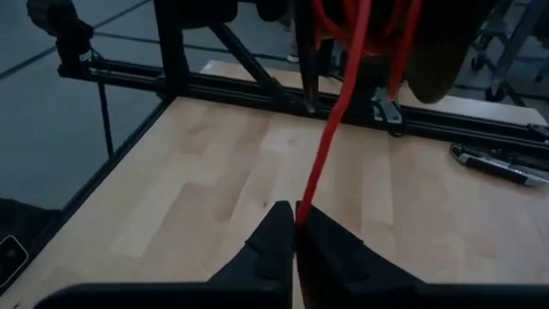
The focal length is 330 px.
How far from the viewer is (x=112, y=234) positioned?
40.2cm

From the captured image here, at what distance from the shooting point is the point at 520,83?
2557 millimetres

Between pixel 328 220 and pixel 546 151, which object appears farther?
pixel 546 151

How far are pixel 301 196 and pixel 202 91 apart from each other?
1.057 ft

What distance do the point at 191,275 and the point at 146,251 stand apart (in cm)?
6.7

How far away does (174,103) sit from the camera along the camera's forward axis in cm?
64.7

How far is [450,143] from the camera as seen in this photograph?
0.606m

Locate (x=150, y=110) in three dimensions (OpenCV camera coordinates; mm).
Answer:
(-246, -87, 637)

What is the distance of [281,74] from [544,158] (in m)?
0.523

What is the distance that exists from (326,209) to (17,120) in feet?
6.984

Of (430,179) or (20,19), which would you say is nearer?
(430,179)

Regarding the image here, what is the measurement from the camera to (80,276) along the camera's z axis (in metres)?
0.356

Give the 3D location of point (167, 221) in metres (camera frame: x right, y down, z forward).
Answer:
(-0.142, 0.089, 0.424)

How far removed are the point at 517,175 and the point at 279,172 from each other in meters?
0.381

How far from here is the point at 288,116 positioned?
639 millimetres

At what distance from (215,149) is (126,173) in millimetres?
144

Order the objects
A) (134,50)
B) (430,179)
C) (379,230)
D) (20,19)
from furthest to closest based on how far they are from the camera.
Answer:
(20,19) > (134,50) > (430,179) > (379,230)

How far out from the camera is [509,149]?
1.923 ft

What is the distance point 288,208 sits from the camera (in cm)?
9.6

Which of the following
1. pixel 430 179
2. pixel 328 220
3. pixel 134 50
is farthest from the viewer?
pixel 134 50

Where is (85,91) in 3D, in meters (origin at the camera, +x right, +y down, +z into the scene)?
(-1.270, -0.426, 2.143)

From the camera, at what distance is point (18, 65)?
2.215m

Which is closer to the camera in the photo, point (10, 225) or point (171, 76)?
point (10, 225)
